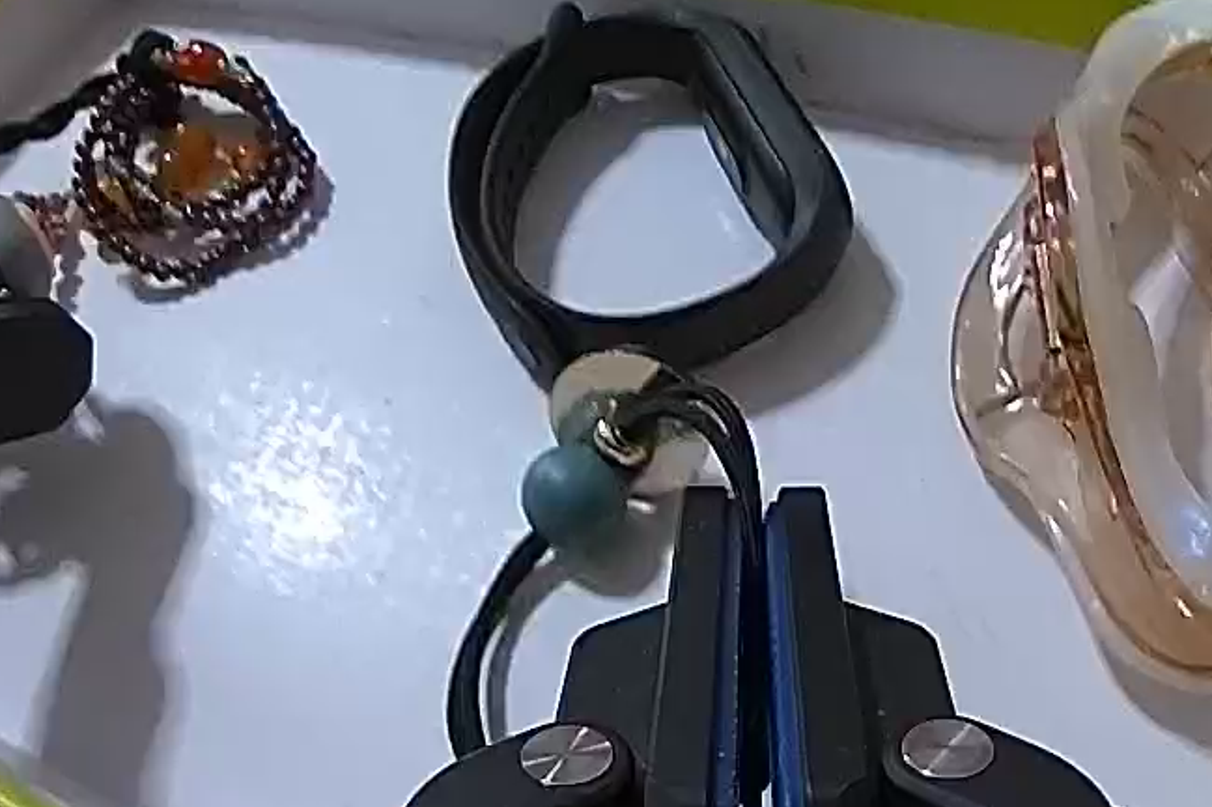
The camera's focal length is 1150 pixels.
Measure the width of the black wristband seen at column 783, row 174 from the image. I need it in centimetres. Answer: Probably around 5.4 centimetres.
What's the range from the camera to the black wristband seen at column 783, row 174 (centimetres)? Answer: 16.2 centimetres from the camera.
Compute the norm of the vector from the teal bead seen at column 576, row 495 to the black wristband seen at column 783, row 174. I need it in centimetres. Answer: They're about 5.4 centimetres apart.
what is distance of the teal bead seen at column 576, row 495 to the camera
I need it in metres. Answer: Somewhere near 0.135 metres.
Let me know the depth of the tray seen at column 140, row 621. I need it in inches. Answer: Close to 5.4 inches.
